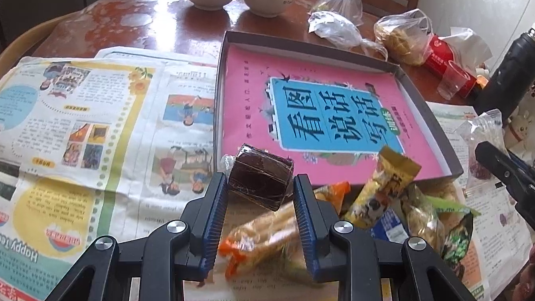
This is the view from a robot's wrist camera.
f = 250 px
Reading the photo row by row from the top, which of the dark brown wrapped cake or the pink book would you reach first?
the pink book
A scan reads the image's pixels row by row starting from the bottom. Which does it reach first, the dark brown wrapped cake or the pink book?
the dark brown wrapped cake
A robot reported the pink book as the more distant object compared with the dark brown wrapped cake. Was that report accurate?
yes
